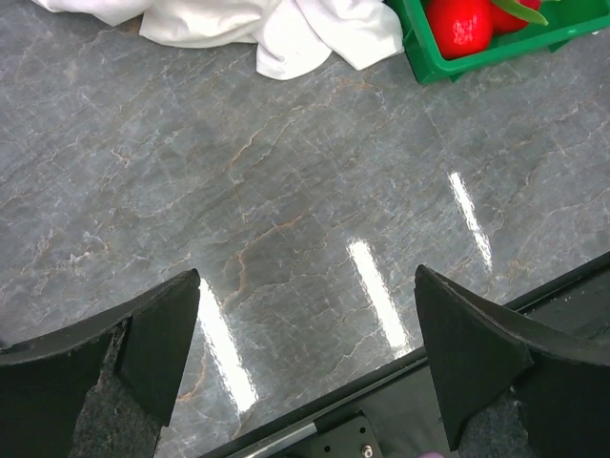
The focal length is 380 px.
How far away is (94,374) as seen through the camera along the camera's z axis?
77 millimetres

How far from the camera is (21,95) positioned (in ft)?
1.22

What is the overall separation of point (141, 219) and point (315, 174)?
0.19 meters

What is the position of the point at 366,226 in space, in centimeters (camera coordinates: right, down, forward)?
(6.2, -0.4, 41.4)

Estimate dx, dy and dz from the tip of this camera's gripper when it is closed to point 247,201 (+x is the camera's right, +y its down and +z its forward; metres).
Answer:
(-0.065, -0.049, 0.247)

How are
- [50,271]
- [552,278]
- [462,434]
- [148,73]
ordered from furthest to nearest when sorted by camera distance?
[552,278]
[148,73]
[50,271]
[462,434]

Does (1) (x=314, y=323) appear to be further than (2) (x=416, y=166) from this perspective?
No

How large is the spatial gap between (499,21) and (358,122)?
0.19m

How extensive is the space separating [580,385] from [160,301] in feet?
0.33

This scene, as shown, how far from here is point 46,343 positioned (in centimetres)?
7.8

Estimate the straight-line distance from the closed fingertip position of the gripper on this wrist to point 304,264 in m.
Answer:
0.25

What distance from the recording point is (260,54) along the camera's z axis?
39.9 cm

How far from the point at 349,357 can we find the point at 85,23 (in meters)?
0.45

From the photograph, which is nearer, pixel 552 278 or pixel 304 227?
pixel 304 227

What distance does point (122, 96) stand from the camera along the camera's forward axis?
0.39 meters

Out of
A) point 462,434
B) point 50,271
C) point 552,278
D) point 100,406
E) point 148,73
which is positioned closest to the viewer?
point 100,406

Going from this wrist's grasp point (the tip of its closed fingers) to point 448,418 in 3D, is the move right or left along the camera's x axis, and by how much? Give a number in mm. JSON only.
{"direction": "right", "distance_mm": 44}

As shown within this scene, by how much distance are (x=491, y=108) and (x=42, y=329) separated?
0.55 meters

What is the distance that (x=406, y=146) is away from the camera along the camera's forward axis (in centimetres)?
43.2

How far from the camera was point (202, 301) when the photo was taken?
37.9cm

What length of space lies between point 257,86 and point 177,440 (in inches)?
14.73

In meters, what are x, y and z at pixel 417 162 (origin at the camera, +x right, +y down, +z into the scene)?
(0.124, -0.078, 0.433)

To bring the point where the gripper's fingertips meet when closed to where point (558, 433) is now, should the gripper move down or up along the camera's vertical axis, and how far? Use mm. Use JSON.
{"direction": "down", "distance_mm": 17}

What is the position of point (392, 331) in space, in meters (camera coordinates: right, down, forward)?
(0.089, 0.110, 0.407)

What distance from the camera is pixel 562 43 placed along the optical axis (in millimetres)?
444

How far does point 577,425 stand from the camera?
6.1 cm
